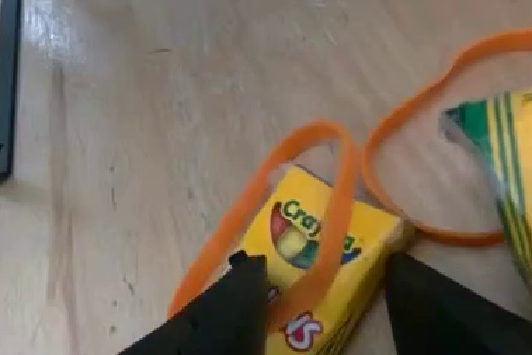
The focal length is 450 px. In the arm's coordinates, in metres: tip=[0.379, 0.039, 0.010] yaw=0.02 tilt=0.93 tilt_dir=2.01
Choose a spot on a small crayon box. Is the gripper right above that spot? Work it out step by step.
Small crayon box: pixel (309, 254)
Going straight down, the gripper lands at: (325, 271)
Error right in the image ≈ -0.004 m
Error up in the image ≈ 0.004 m
Image right, in the arm's axes = (cos(yaw), sin(yaw)) = (cos(0.02), sin(0.02)) = (1.000, 0.020)
Image up, in the arm's axes = (-sin(yaw), cos(yaw)) = (-0.020, 1.000)
Move = error right × image right + error up × image up = -0.004 × (1.000, 0.020) + 0.004 × (-0.020, 1.000) = (-0.004, 0.004) m
New position = tip + move = (0.379, 0.039) + (-0.004, 0.004) = (0.375, 0.043) m
Distance to move = √((-0.004)² + 0.004²) = 0.006 m
Lined up (within 0.02 m)? 0.006 < 0.02, so yes
